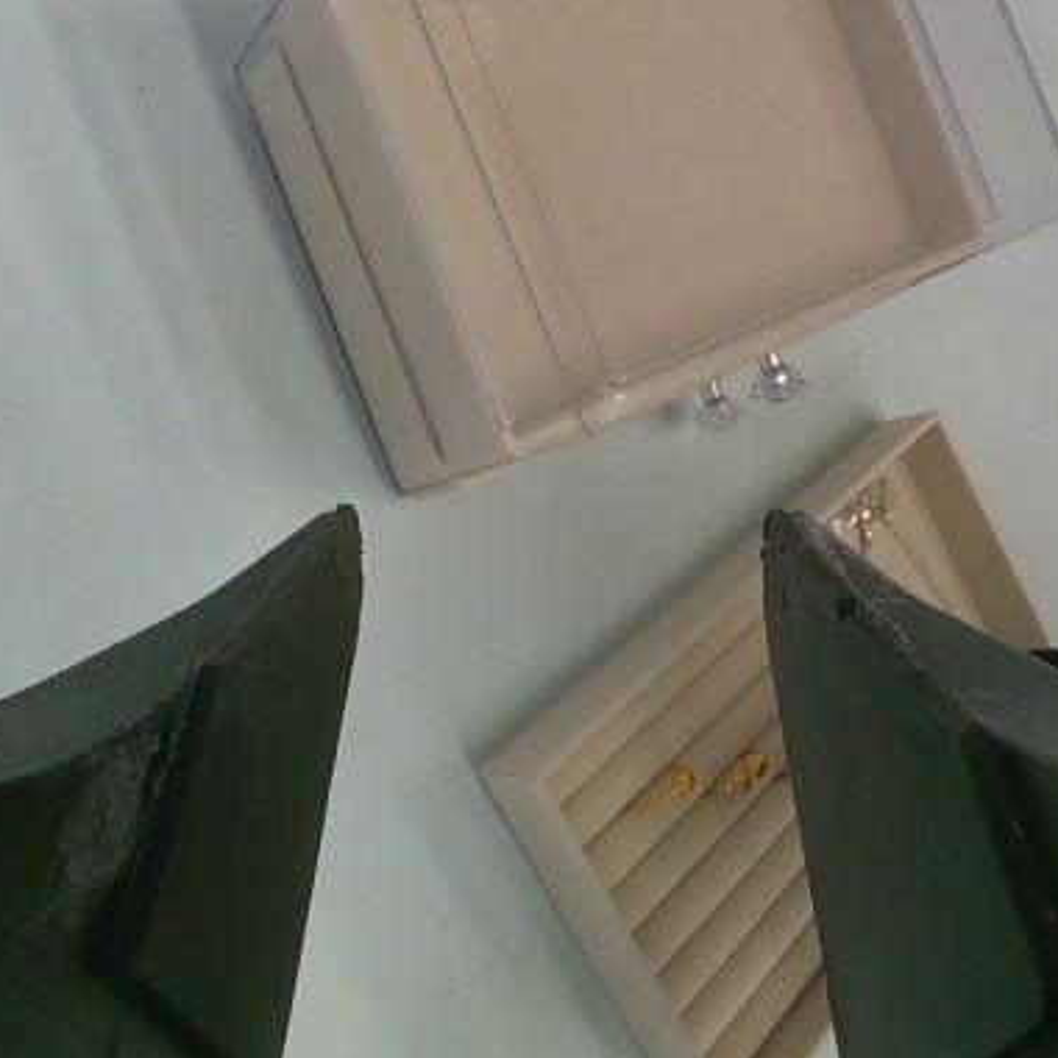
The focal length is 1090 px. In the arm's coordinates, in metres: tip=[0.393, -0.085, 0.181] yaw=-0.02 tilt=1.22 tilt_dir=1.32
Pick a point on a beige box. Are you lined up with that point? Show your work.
Beige box: pixel (611, 121)
Going straight down, the gripper lands at: (224, 620)
Offset right in the image ≈ 0.095 m
Offset up in the image ≈ 0.154 m
Image right, in the arm's axes = (cos(yaw), sin(yaw)) = (cos(-0.02), sin(-0.02)) = (1.000, -0.020)
Image up, in the arm's axes = (-sin(yaw), cos(yaw)) = (0.020, 1.000)
Move = offset right × image right + offset up × image up = 0.095 × (1.000, -0.020) + 0.154 × (0.020, 1.000) = (0.098, 0.152) m
Target = tip + move = (0.393, -0.085) + (0.098, 0.152) = (0.491, 0.067) m
Distance to move = √(0.098² + 0.152²) = 0.181 m
Lined up (within 0.02 m)? 0.181 ≥ 0.02, so no
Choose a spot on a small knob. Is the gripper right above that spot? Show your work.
Small knob: pixel (778, 382)
Going straight down, the gripper lands at: (224, 620)
Offset right in the image ≈ 0.153 m
Offset up in the image ≈ 0.077 m
Image right, in the arm's axes = (cos(yaw), sin(yaw)) = (cos(-0.02), sin(-0.02)) = (1.000, -0.020)
Image up, in the arm's axes = (-sin(yaw), cos(yaw)) = (0.020, 1.000)
Move = offset right × image right + offset up × image up = 0.153 × (1.000, -0.020) + 0.077 × (0.020, 1.000) = (0.155, 0.074) m
Target = tip + move = (0.393, -0.085) + (0.155, 0.074) = (0.548, -0.011) m
Distance to move = √(0.155² + 0.074²) = 0.172 m
Lined up (within 0.02 m)? 0.172 ≥ 0.02, so no
